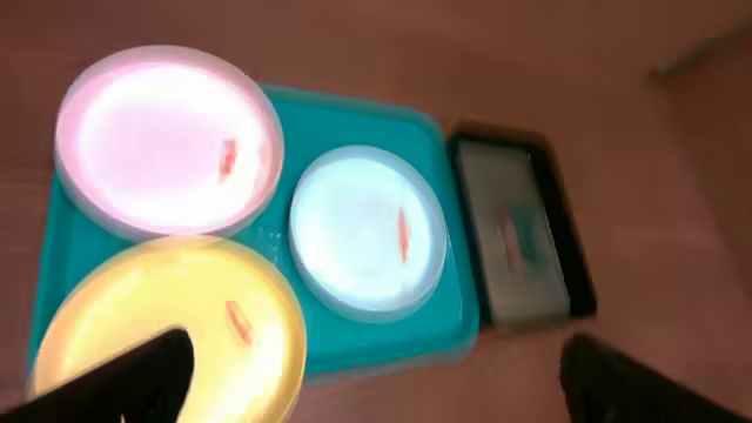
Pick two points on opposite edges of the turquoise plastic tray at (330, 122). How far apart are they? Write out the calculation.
Real size ≈ 31.5 cm
Edges: (322, 94), (373, 368)
Size in the image = √((373 − 322)² + (368 − 94)²) = 279 px
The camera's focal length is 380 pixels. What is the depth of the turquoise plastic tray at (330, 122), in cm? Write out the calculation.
Depth = focal length × real size ÷ size in the image = 380 × 31.5 ÷ 279 = 42.9 cm
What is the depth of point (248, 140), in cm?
39.4
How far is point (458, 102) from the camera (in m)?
0.579
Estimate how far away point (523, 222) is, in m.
0.550
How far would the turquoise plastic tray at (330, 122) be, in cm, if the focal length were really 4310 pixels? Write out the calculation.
Depth = focal length × real size ÷ size in the image = 4310 × 31.5 ÷ 279 = 486.6 cm
